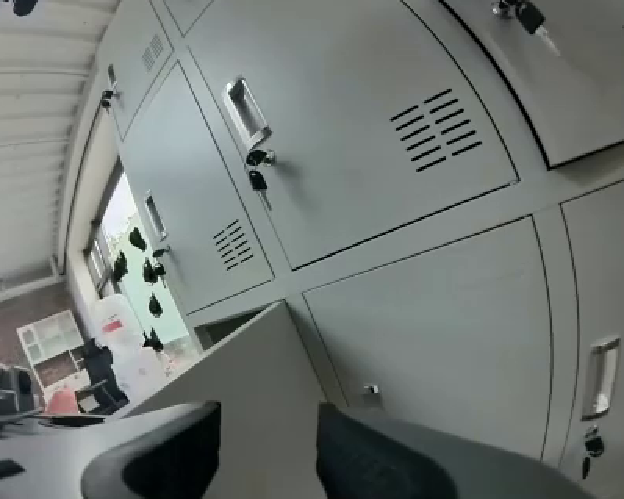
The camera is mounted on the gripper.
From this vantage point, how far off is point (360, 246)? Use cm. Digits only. 26.1
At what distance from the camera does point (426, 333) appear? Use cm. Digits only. 24.2
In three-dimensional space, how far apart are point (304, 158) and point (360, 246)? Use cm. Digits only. 11.8
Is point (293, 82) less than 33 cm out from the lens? Yes.
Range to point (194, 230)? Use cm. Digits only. 37.6
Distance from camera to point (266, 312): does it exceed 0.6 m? No.
